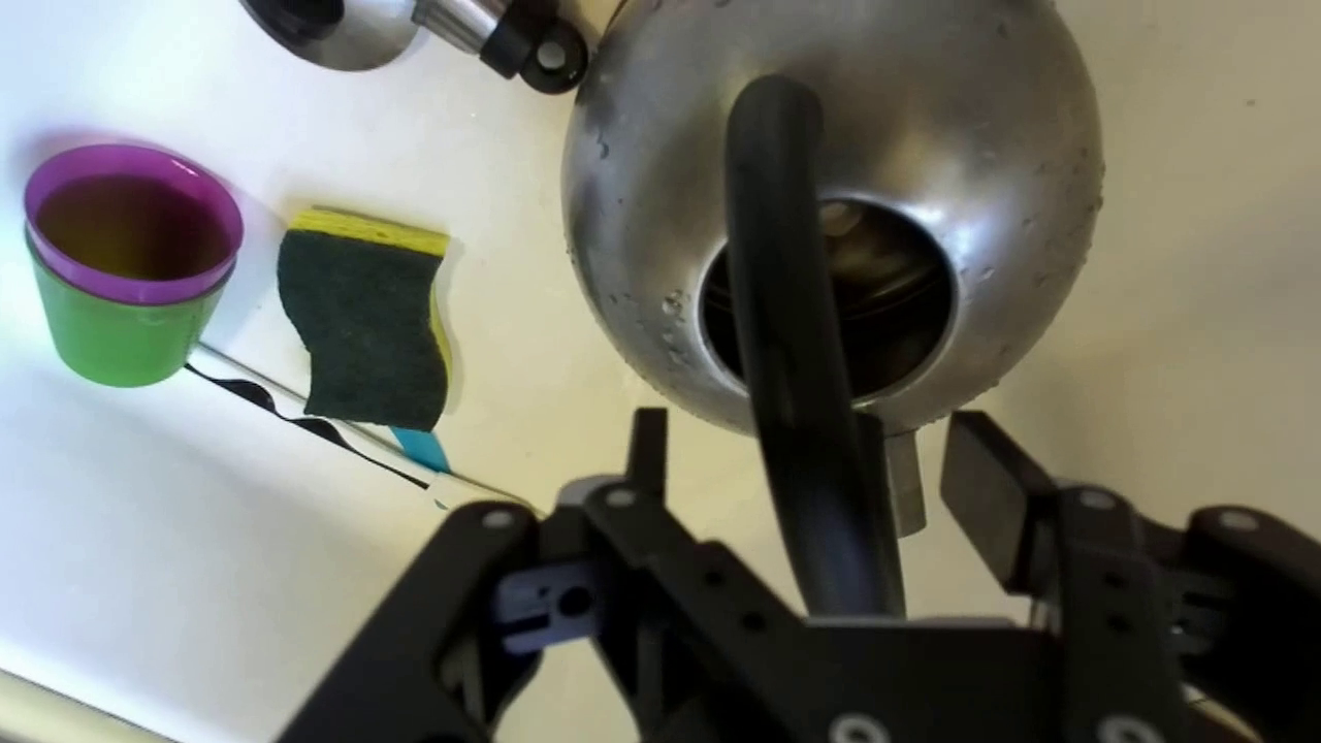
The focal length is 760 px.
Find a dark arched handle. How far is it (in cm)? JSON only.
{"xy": [828, 483], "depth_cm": 13.2}
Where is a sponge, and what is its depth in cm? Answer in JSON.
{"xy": [359, 264], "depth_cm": 35.3}
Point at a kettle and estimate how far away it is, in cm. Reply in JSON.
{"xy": [946, 84], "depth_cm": 20.0}
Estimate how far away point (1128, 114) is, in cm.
30.2
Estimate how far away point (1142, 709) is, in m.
0.071
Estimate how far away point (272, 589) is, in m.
0.443
